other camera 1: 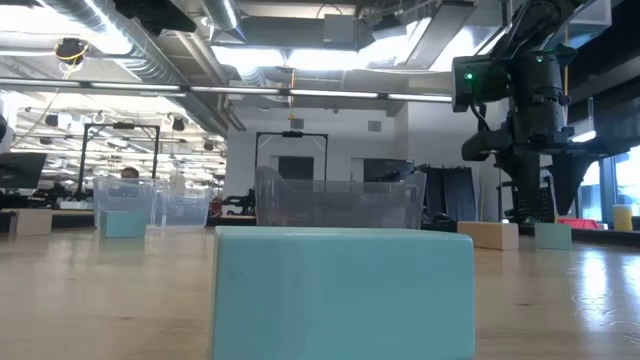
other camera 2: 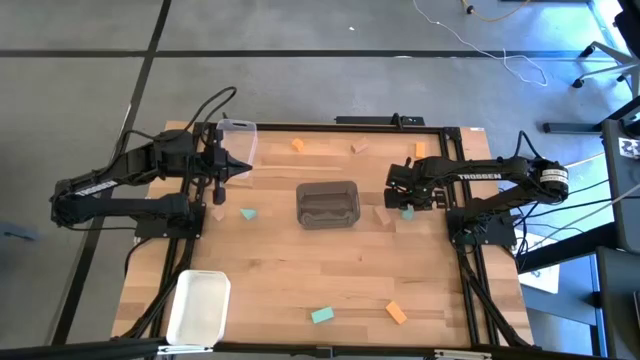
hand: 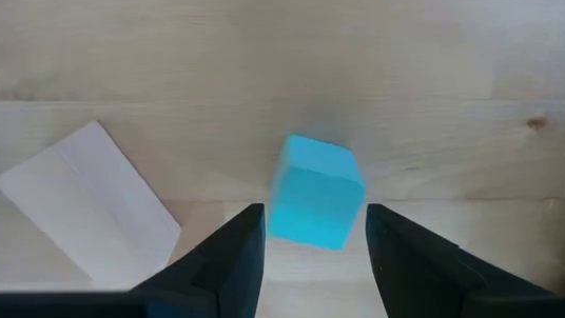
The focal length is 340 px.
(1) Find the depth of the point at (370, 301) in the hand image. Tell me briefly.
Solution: Maybe 7.3 in.
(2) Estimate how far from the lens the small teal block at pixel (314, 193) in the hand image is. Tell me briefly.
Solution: Depth: 4.3 in.
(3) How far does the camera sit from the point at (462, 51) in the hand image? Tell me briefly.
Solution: It's 4.9 in away.
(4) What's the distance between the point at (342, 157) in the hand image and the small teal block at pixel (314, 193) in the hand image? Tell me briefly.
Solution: That's roughly 1.0 in.
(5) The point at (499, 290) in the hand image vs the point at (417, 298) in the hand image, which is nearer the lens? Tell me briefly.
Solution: It's the point at (499, 290) in the hand image.
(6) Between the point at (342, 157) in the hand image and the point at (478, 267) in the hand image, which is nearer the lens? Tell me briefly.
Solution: That's the point at (478, 267) in the hand image.
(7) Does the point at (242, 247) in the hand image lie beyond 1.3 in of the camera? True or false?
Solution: true
